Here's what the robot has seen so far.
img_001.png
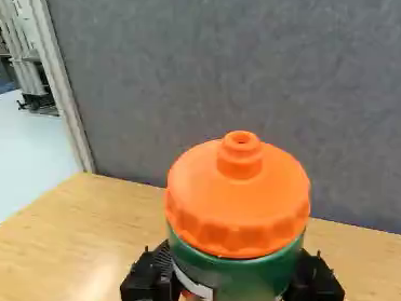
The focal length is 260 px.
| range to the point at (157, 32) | 0.555 m |
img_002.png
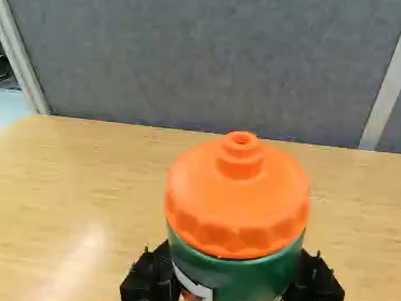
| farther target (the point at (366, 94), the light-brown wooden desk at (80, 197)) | the point at (366, 94) |
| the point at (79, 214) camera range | 0.439 m |
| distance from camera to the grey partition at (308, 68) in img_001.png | 0.475 m |
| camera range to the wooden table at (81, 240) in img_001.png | 0.526 m |
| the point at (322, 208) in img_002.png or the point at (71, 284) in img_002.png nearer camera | the point at (71, 284) in img_002.png |
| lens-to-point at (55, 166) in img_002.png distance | 0.563 m |
